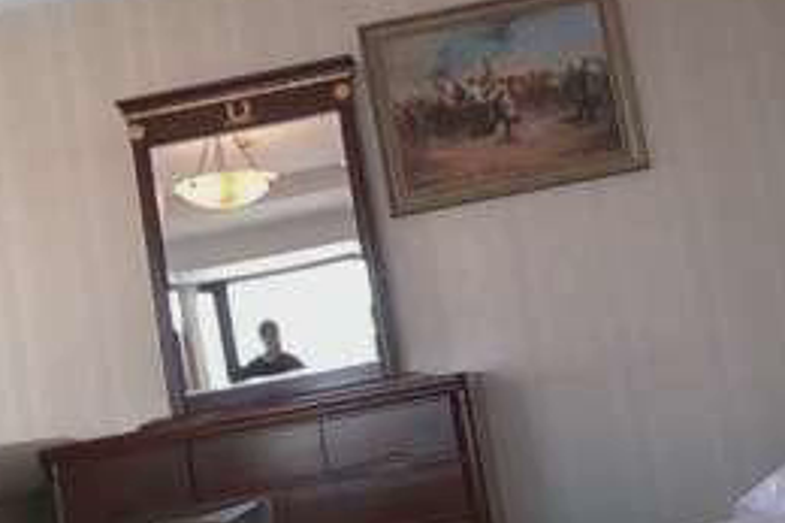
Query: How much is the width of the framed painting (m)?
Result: 0.78 m
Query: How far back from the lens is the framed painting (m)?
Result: 3.60 m
